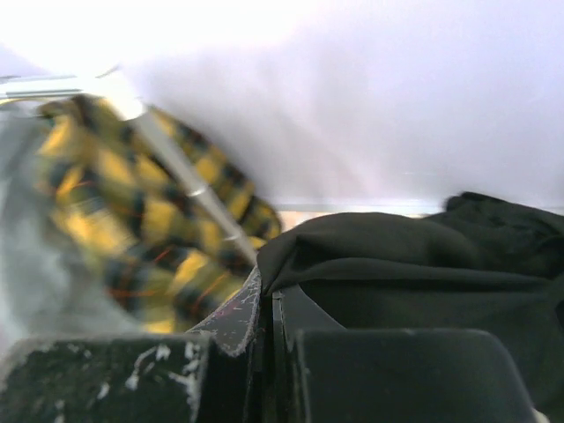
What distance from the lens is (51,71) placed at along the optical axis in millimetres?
687

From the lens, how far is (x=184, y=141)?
0.64 m

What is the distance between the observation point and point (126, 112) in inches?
12.79

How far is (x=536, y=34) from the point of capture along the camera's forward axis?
0.44 meters

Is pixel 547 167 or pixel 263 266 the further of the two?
pixel 547 167

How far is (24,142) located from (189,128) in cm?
26.8

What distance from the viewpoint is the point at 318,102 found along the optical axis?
61.1 centimetres

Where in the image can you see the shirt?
(396,255)

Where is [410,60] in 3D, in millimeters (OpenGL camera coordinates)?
(191, 229, -509)

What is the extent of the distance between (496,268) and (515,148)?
0.717 ft

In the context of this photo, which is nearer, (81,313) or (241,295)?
(241,295)

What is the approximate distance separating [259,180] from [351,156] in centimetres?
23.8

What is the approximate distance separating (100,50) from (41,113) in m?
0.27

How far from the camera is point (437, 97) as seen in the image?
21.60 inches

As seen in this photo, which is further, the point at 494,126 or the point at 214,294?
the point at 494,126

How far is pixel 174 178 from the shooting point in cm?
61.2

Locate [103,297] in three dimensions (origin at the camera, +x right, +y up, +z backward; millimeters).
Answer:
(-247, -115, -474)

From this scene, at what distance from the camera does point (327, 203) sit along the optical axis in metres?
0.84
